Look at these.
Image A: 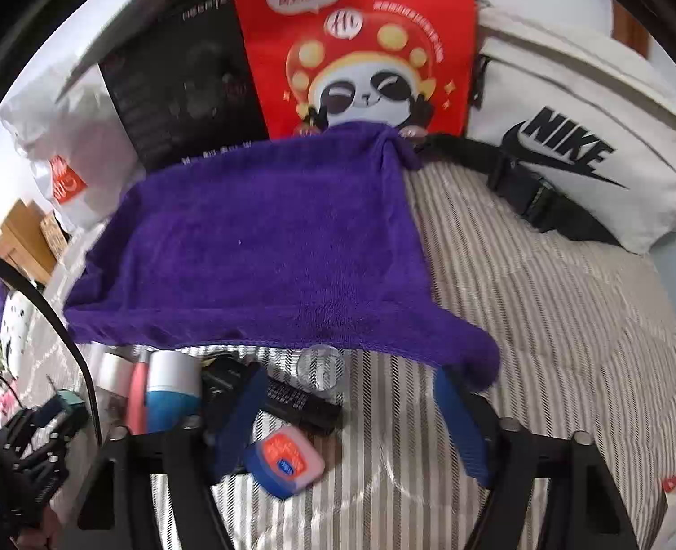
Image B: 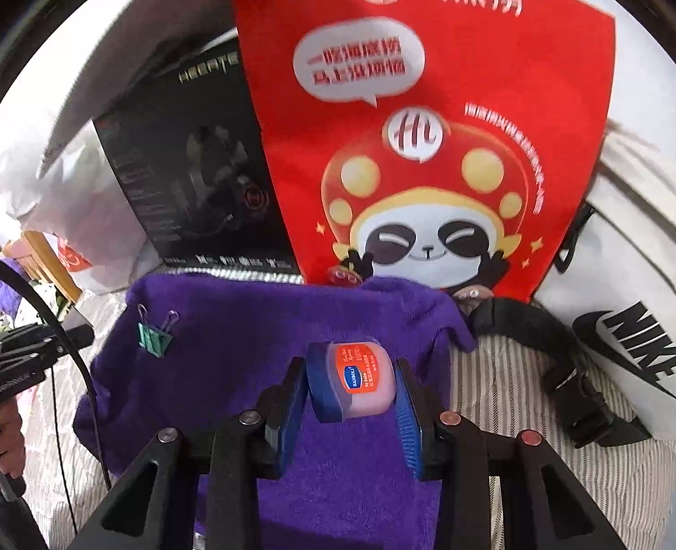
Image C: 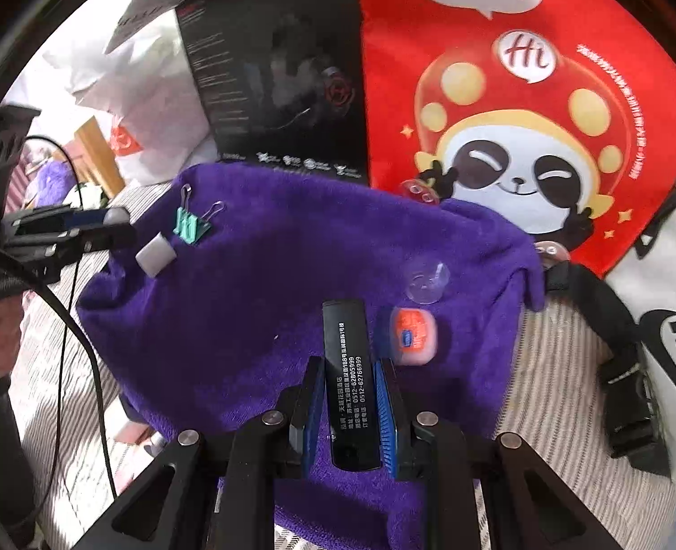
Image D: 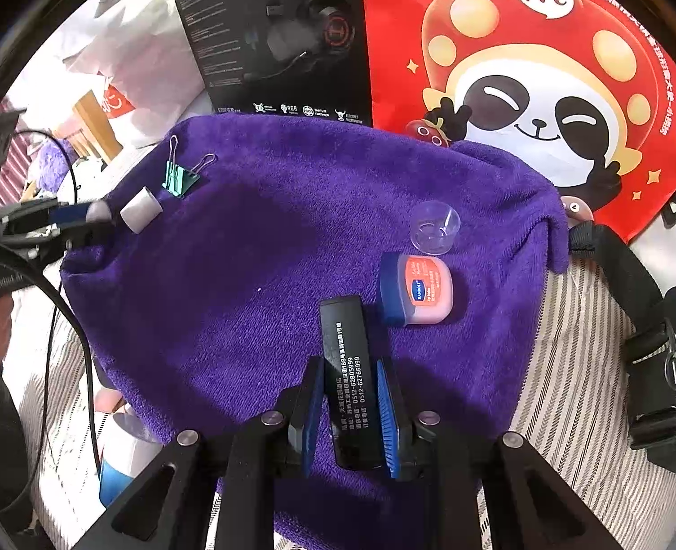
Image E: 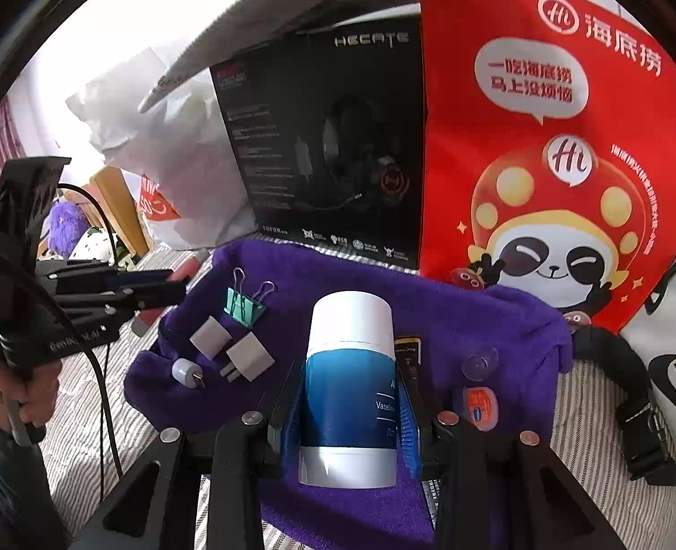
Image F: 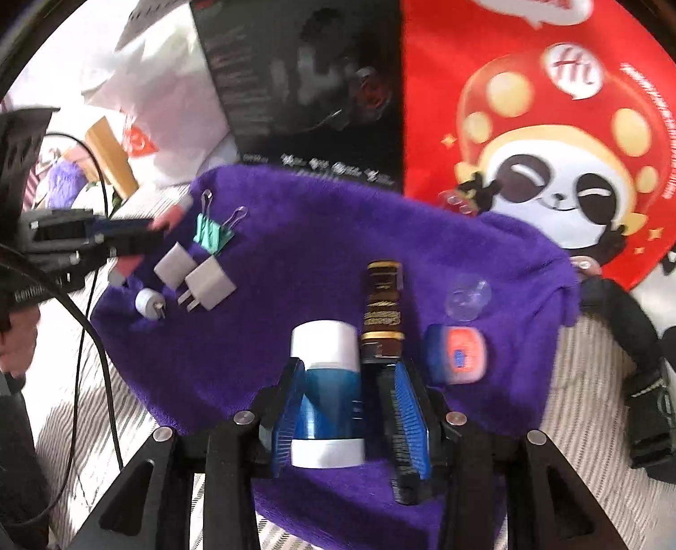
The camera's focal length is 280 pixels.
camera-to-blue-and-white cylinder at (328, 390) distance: 5 in
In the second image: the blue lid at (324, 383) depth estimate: 4 in
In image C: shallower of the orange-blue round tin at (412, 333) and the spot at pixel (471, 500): the spot at pixel (471, 500)
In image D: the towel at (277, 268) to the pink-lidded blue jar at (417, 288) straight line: 3 in
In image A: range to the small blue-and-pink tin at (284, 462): 4 in
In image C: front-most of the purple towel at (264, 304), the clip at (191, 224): the purple towel
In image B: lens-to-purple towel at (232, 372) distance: 9 in
